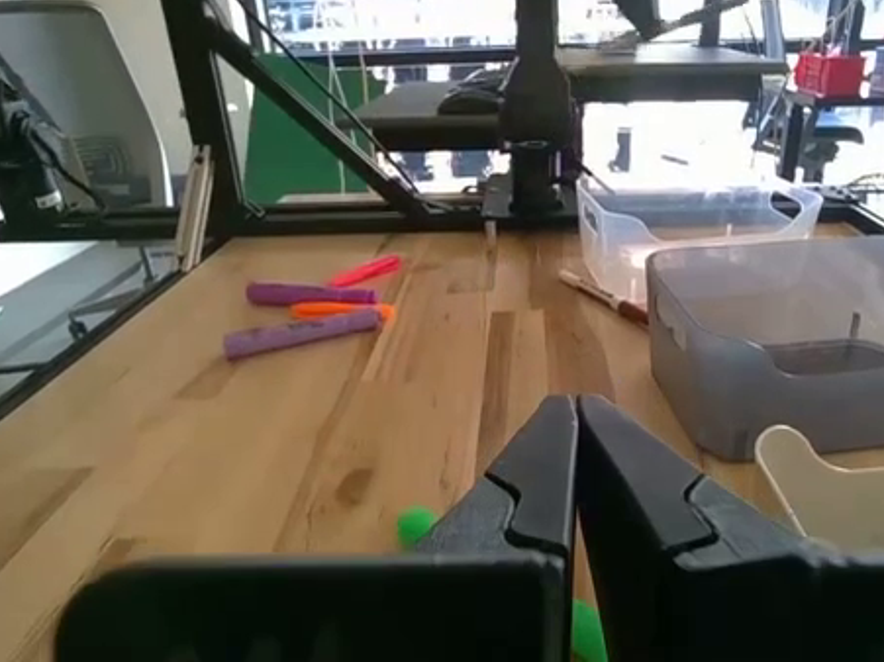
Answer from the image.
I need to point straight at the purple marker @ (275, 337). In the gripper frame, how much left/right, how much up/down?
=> left: 0.200 m / down: 0.136 m
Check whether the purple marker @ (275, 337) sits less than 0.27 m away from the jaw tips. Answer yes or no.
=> no
